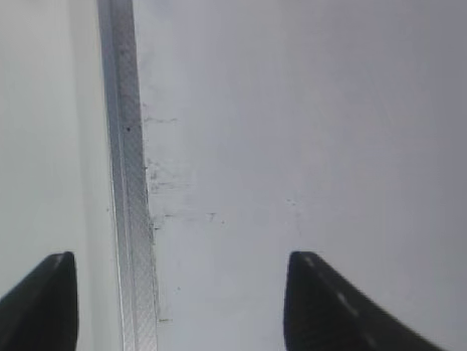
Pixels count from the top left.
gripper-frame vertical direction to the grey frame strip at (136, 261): down
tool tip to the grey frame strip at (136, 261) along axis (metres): 0.115
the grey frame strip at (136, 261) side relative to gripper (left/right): left
